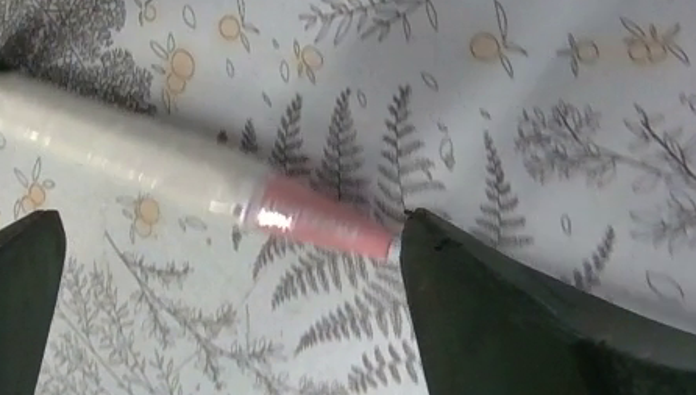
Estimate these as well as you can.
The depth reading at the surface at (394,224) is 22.9 cm.
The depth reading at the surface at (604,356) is 7.7 cm.
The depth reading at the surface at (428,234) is 13.5 cm.
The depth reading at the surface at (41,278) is 12.8 cm.
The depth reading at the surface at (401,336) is 23.5 cm.
